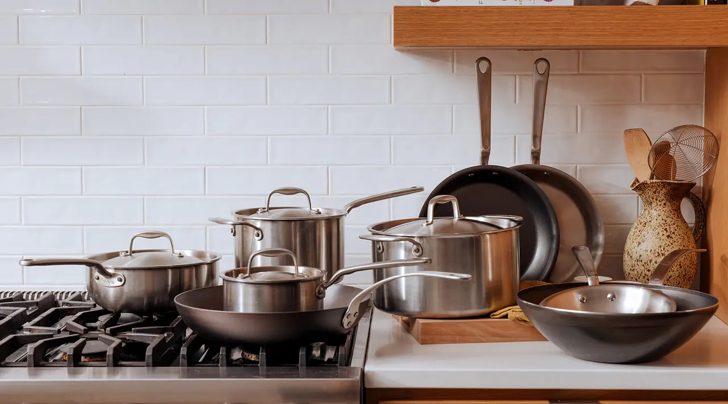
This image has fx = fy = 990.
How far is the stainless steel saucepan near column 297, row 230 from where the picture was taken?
1.84 metres
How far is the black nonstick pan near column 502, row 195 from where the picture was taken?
2.08 metres
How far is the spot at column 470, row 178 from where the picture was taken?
2.08 metres
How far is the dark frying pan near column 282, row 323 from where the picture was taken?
1.56 metres
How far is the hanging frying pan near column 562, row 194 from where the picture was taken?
2.10 metres
